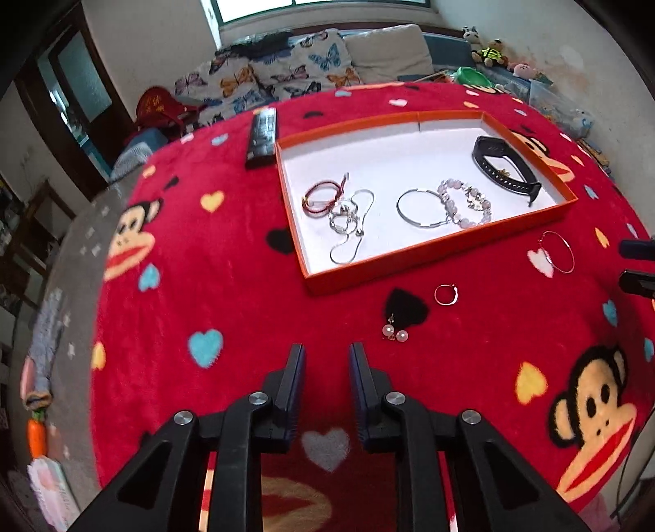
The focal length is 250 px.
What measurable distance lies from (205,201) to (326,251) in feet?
0.550

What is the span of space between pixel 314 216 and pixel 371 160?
3.95 inches

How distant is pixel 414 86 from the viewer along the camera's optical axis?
37.5cm

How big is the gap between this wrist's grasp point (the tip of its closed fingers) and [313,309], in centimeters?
5.4

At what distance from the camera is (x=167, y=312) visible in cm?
19.4

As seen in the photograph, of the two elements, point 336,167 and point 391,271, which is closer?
point 391,271

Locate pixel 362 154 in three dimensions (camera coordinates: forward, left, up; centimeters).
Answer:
(25.9, -3.9, 14.8)

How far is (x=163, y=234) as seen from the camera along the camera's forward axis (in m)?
0.245

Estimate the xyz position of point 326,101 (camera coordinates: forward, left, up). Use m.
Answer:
(0.355, 0.002, 0.320)

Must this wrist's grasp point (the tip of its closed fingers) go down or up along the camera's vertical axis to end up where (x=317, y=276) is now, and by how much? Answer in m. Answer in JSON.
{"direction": "up", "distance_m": 0.040}

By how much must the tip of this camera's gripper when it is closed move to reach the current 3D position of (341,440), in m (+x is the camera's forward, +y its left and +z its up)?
(0.004, -0.008, -0.061)

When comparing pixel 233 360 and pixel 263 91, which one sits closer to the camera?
pixel 233 360

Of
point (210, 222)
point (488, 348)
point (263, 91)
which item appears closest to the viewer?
point (488, 348)

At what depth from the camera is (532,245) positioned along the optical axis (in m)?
0.177

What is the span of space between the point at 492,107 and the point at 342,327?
20.22 inches

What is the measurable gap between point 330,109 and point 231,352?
0.379 meters

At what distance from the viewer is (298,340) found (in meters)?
0.171

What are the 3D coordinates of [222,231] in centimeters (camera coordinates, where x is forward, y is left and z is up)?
(23.2, 10.6, 5.3)

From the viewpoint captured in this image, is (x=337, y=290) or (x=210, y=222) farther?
(x=210, y=222)

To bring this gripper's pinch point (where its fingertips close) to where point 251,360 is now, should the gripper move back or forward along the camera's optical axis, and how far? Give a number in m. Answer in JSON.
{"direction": "forward", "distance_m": 0.036}

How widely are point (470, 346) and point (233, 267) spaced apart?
0.200m

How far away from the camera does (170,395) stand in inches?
6.18

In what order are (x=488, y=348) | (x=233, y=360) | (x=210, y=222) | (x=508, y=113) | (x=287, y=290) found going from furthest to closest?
(x=508, y=113) → (x=210, y=222) → (x=287, y=290) → (x=233, y=360) → (x=488, y=348)

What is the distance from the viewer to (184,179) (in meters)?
0.295

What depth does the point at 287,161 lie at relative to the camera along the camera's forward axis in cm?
27.1

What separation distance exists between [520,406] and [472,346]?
6.2 cm

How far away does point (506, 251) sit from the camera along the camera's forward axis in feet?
0.586
